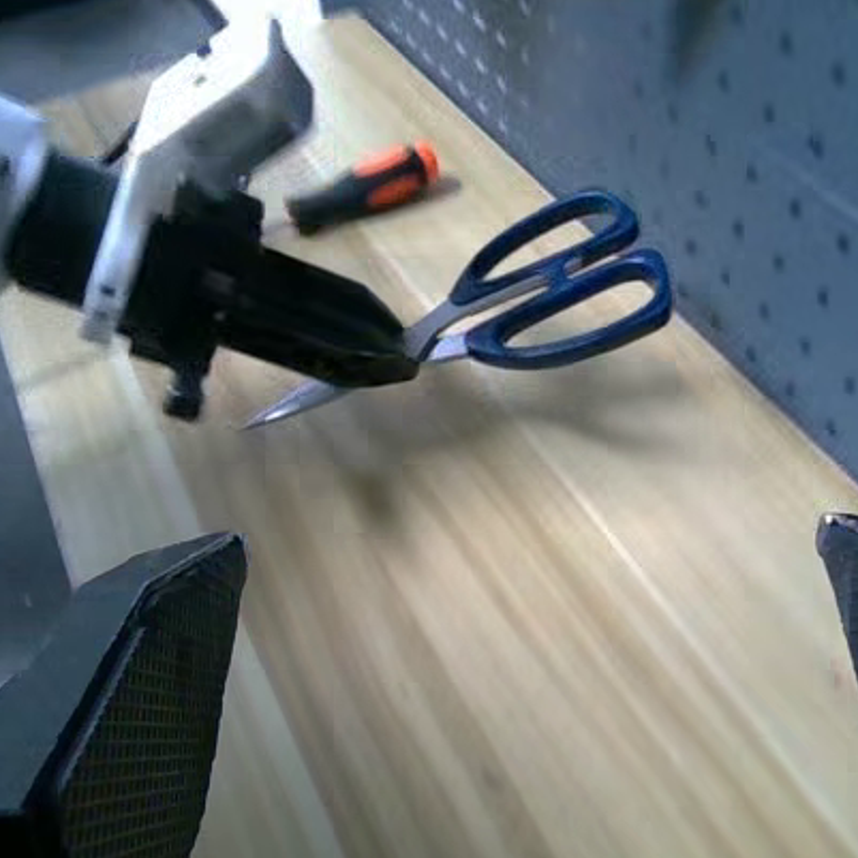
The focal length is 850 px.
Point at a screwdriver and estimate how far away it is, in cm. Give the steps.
Position in the image: (388, 178)
Opposite edges: (292, 216), (437, 160)
Span in the image = sqrt((437 - 292)^2 + (216 - 160)^2) = 155 px
Physical span ≈ 8.5 cm
Distance from the camera = focal length * physical span / span in the image = 850 * 8.5 / 155 = 46.6 cm
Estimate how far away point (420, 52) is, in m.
0.567
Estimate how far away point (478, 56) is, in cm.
49.7
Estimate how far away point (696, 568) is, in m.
0.307
